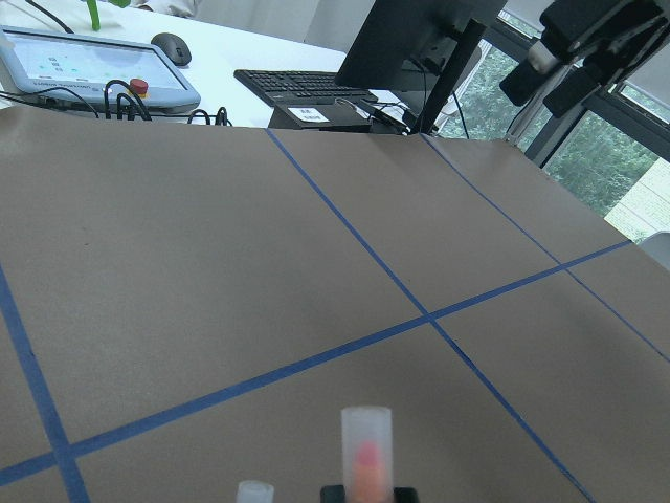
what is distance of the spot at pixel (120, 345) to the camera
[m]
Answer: About 0.381 metres.
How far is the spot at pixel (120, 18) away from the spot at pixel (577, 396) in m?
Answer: About 1.183 metres.
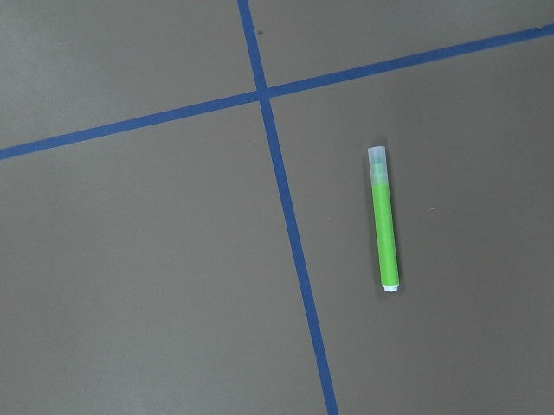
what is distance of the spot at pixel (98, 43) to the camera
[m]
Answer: About 0.394 metres.
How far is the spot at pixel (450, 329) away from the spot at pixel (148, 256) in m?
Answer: About 0.300 metres.
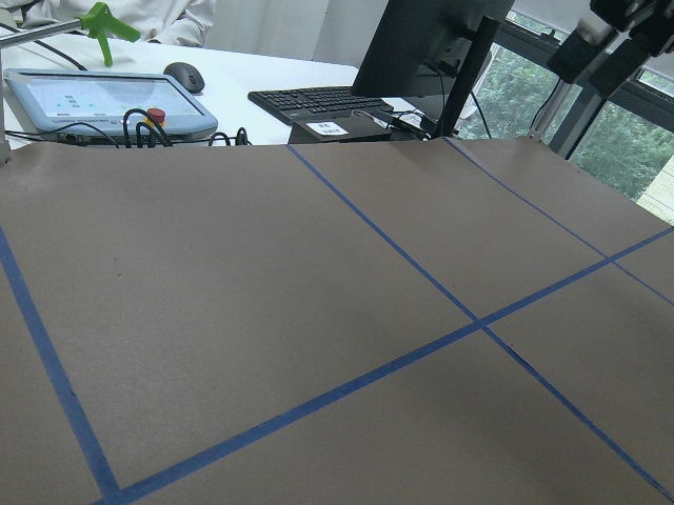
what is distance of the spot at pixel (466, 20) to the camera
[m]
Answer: About 1.065 metres.
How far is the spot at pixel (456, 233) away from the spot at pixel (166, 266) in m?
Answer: About 0.414 metres.
